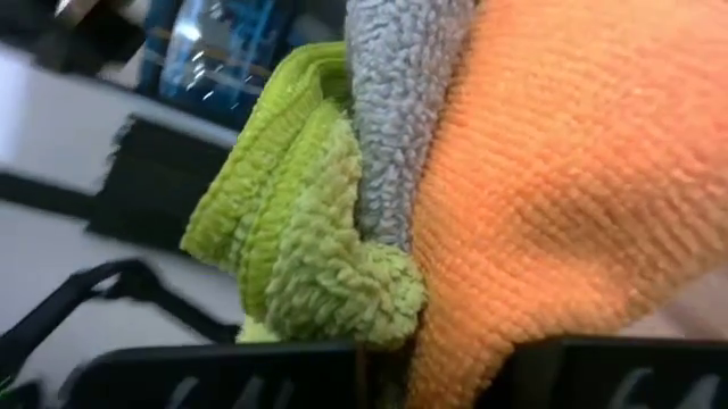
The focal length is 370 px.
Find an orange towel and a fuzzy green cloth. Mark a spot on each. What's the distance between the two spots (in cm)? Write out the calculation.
Orange towel: pixel (572, 205), depth ≈ 6.5 cm
Fuzzy green cloth: pixel (332, 285), depth ≈ 6.5 cm
Offset across the image ≈ 4.5 cm
Depth offset = 6.5 − 6.5 = 0.0 cm
Straight-line distance = √(offset across the image² + depth offset²) = √(4.5² + 0.0²) = 4.5 cm
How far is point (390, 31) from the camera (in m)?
0.072
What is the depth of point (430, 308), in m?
0.070
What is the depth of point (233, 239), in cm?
7.1
